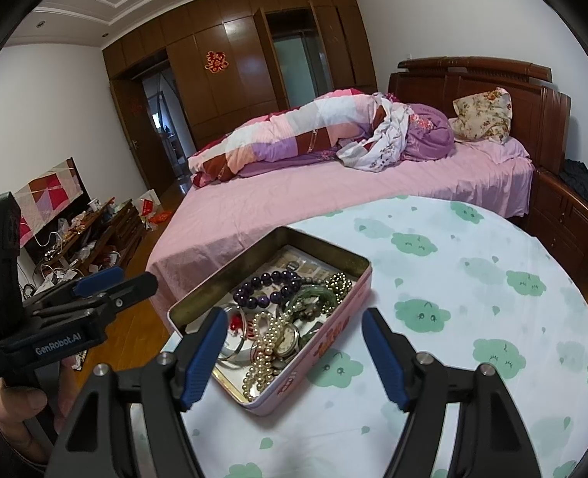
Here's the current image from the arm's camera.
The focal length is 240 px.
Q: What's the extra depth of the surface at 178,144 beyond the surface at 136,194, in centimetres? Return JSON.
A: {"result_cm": 116}
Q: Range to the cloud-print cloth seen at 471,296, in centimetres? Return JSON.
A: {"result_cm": 22}
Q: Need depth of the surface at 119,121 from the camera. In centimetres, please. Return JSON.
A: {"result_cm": 229}
